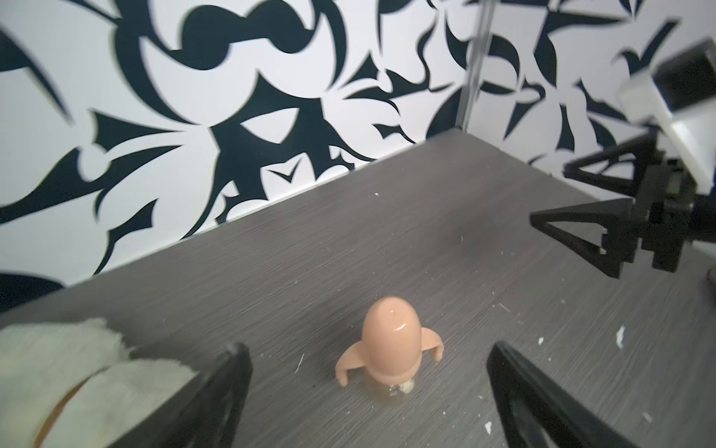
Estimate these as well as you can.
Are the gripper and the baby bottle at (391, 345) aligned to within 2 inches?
no
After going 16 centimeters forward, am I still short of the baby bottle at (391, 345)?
no
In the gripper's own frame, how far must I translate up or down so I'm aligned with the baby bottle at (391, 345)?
4.3 inches down
